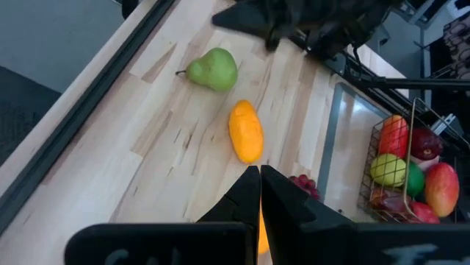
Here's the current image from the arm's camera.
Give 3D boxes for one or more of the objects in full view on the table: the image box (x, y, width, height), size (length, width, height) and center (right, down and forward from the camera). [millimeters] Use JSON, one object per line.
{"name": "green pear", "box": [176, 48, 62, 43], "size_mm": [85, 62, 62], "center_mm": [-42, -106, 426]}

